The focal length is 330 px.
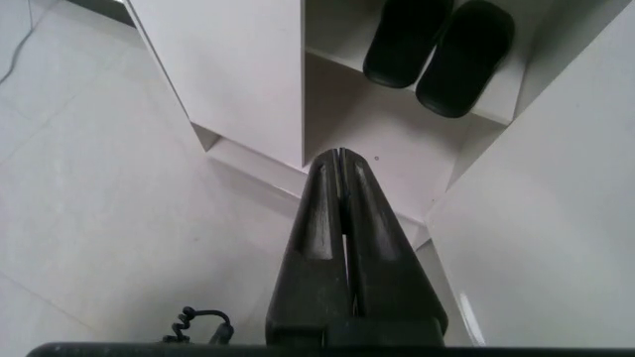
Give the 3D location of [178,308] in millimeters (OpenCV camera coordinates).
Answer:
(-293, 295, 703)

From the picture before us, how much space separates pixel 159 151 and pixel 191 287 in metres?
0.371

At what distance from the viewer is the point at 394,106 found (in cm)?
73.9

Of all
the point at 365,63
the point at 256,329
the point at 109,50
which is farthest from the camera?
the point at 109,50

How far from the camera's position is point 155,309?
0.704 m

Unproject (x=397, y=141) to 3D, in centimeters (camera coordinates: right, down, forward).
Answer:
(18.4, -7.2, 70.7)

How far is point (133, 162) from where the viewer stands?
2.780 feet

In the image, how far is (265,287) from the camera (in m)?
0.714

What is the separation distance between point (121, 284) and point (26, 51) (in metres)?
0.870

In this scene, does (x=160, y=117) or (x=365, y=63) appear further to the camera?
(x=160, y=117)

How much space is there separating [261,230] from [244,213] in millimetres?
60

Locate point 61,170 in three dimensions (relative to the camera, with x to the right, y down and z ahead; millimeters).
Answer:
(-658, -10, 845)

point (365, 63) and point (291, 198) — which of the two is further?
point (291, 198)

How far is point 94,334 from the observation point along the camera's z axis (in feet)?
2.221

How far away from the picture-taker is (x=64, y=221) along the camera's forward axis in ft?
2.589

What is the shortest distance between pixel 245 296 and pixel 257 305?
0.111 feet

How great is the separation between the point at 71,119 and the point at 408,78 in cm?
93.7

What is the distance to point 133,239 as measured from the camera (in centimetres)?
76.5

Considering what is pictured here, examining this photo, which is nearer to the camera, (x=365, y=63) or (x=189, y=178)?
(x=365, y=63)

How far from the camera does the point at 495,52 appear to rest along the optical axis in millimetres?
428

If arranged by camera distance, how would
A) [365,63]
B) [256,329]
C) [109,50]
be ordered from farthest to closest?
[109,50] → [256,329] → [365,63]

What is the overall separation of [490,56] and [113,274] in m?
0.851

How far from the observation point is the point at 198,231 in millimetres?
764
